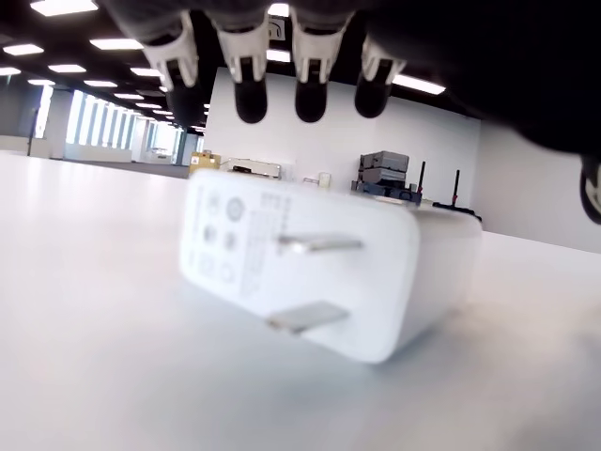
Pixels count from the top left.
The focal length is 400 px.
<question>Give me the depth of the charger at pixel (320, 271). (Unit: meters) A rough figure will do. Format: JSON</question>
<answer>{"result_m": 0.07}</answer>
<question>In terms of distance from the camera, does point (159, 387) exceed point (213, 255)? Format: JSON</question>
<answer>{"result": false}</answer>
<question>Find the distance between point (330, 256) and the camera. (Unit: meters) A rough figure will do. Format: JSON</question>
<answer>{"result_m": 0.07}</answer>
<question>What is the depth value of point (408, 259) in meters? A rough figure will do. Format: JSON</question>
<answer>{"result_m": 0.06}</answer>
